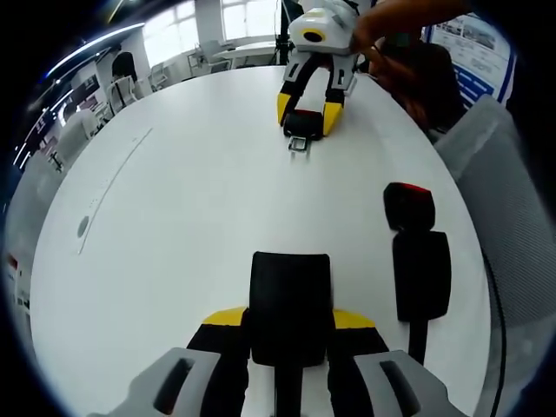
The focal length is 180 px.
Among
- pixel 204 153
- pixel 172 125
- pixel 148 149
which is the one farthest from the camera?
pixel 172 125

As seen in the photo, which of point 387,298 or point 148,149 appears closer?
point 387,298

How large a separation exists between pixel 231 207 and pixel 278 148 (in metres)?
0.099

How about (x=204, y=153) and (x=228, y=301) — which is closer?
(x=228, y=301)

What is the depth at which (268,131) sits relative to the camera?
235 millimetres

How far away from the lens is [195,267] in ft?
0.462

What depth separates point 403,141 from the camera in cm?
23.4

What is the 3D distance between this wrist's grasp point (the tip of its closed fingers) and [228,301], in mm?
48

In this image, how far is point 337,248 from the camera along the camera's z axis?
14.8 cm

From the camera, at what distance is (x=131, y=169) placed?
0.714 ft

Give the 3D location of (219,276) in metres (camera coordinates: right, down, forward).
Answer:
(-0.053, 0.044, 0.137)

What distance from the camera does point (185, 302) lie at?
12.5 centimetres

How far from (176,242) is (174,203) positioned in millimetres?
50

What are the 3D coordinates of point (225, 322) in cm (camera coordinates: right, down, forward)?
(-3.2, 5.4, 8.4)

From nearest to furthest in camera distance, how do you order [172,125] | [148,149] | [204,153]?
[204,153] → [148,149] → [172,125]

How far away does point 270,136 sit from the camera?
0.228 metres

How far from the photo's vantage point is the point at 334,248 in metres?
0.148

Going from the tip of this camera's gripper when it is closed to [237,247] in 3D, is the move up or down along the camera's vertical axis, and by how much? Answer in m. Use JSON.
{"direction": "up", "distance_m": 0.037}

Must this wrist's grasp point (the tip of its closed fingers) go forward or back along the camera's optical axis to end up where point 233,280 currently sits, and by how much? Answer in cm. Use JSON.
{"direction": "forward", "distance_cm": 2.0}

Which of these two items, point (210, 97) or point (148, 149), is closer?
point (148, 149)

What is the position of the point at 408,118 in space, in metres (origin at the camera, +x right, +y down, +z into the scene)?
(0.268, -0.225, 0.287)

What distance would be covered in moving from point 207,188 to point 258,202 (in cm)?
6.3

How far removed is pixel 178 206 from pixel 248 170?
0.286 feet

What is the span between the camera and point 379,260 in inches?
5.55

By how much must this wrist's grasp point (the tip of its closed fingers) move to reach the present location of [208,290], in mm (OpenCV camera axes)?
(-65, -4, 15)

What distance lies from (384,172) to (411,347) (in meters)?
0.189

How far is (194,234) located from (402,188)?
0.655ft
